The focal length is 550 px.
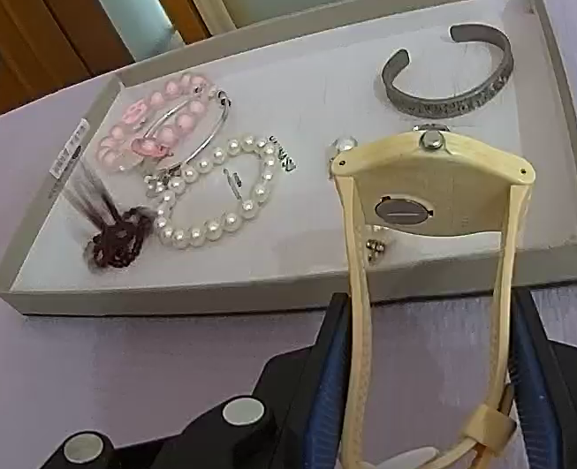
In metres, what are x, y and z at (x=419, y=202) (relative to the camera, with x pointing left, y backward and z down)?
(-0.032, -0.130, -0.008)

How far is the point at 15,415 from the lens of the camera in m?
0.25

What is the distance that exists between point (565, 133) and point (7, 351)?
0.31 m

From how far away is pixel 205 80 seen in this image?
34.7cm

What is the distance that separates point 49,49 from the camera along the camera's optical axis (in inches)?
63.27

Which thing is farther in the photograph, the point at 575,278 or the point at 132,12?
the point at 132,12

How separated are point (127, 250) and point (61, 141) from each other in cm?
20.0

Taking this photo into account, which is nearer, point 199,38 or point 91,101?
point 91,101

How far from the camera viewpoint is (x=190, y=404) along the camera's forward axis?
0.21 metres

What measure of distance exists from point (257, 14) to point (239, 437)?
775 mm

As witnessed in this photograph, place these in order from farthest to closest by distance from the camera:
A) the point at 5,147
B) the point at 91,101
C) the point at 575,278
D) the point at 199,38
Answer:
1. the point at 199,38
2. the point at 5,147
3. the point at 91,101
4. the point at 575,278

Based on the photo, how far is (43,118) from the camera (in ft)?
1.57

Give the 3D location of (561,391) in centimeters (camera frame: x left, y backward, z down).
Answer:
(-4.3, -7.9, 2.7)

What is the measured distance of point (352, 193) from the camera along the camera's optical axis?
0.411 ft

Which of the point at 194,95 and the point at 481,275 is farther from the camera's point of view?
the point at 194,95

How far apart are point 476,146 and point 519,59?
0.16 meters

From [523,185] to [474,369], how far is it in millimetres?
76

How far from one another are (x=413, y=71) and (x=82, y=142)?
0.23 metres

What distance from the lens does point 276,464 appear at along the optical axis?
78 mm

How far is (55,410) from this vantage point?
0.24m

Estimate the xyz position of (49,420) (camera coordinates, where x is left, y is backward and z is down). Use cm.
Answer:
(12.0, -23.5, 9.0)

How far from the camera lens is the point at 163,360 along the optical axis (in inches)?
8.95

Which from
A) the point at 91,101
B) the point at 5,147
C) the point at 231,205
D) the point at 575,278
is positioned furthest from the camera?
the point at 5,147
